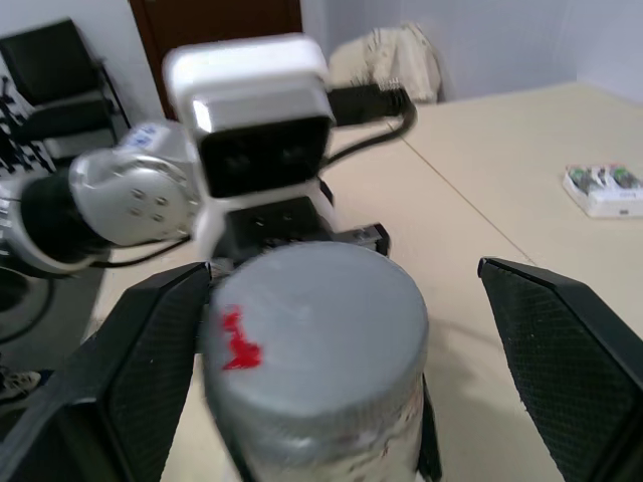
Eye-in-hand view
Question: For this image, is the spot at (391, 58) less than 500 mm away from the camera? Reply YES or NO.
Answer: NO

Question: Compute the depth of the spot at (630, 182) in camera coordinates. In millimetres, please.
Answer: Approximately 407 mm

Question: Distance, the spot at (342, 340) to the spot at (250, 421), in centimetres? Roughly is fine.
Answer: Approximately 2 cm

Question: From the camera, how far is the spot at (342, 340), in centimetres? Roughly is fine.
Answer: Approximately 8 cm

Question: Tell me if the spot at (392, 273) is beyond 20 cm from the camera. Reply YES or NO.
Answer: NO

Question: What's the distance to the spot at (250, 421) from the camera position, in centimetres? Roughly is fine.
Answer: Approximately 7 cm

